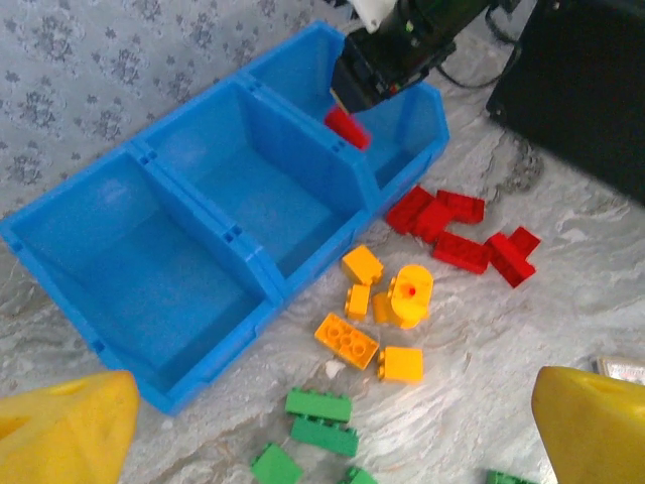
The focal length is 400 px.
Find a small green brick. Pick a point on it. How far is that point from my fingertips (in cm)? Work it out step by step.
Where the fingertips would meet: pixel (333, 391), depth ≈ 9.3 cm
Small green brick: pixel (309, 431), depth ≈ 37.3 cm
Forward = object depth − fingertip depth = 37.3 − 9.3 = 28.0 cm
Right of the fingertips ≈ -1.8 cm
Down from the fingertips ≈ 14.3 cm
Distance = √(forward² + right² + down²) = √(28.0² + (-1.8)² + 14.3²) = 31.5 cm
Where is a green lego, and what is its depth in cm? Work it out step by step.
Position in the image: (312, 403)
Edges: (286, 399), (351, 410)
Apparent span = √((351 − 286)² + (410 − 399)²) = 66 px
True span ≈ 6.4 cm
Depth = focal length × true span ÷ apparent span = 400 × 6.4 ÷ 66 = 38.8 cm
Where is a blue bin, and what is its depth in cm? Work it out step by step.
Position in the image: (177, 244)
Edges: (171, 114), (315, 278)
Apparent span = √((315 − 171)² + (278 − 114)²) = 218 px
True span ≈ 24.7 cm
Depth = focal length × true span ÷ apparent span = 400 × 24.7 ÷ 218 = 45.3 cm
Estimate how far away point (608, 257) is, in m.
0.51
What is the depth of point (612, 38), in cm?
43.1
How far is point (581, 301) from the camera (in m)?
0.48
